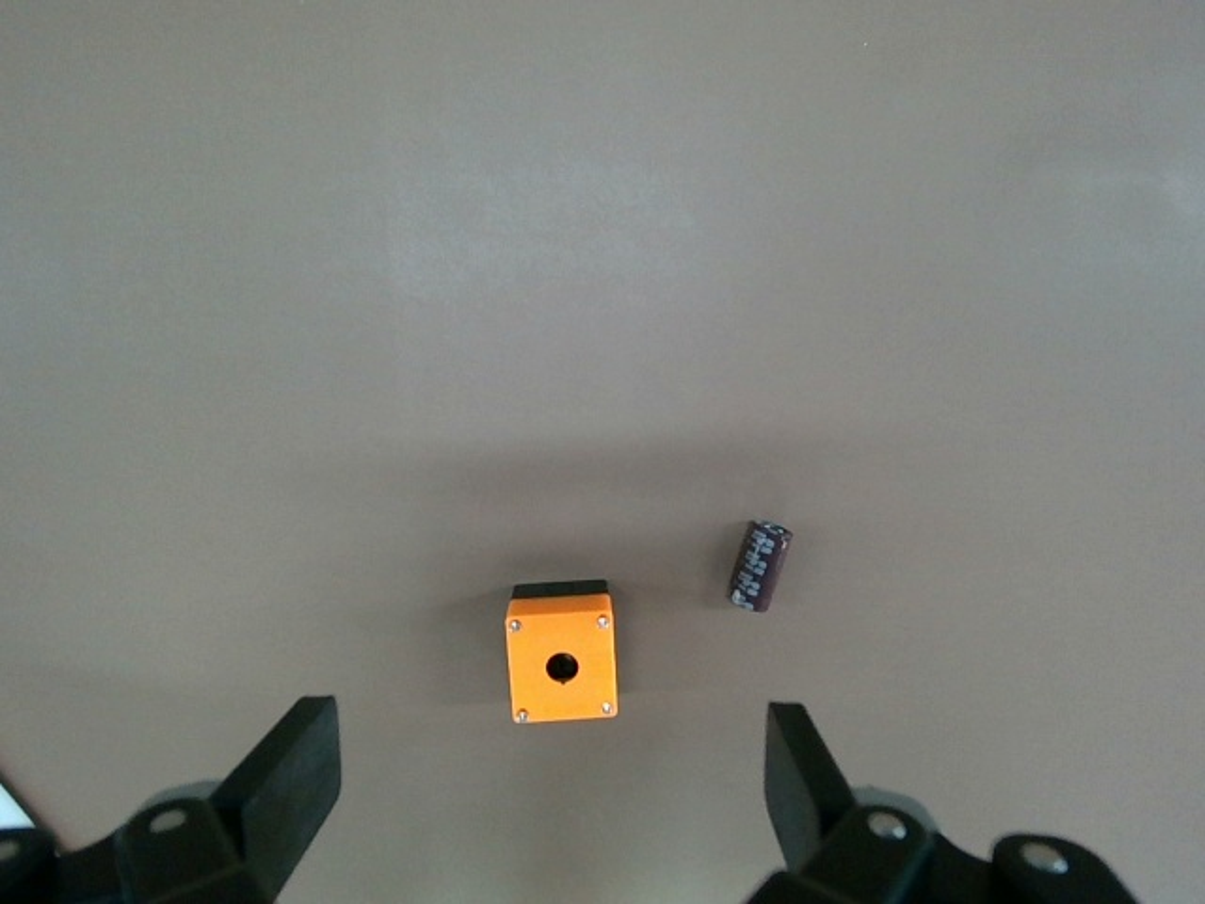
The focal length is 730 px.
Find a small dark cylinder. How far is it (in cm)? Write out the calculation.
Position in the image: (759, 564)
Endpoints: (744, 609), (771, 524)
Span in pixels = √((771 − 744)² + (609 − 524)²) = 89 px
True span ≈ 6.5 cm
Distance from the camera = focal length × true span / span in pixels = 730 × 6.5 / 89 = 53.3 cm
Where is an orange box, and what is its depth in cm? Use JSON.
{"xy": [562, 658], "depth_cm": 50.6}
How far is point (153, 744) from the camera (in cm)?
55.6
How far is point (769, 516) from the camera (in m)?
0.546
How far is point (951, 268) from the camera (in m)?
0.518
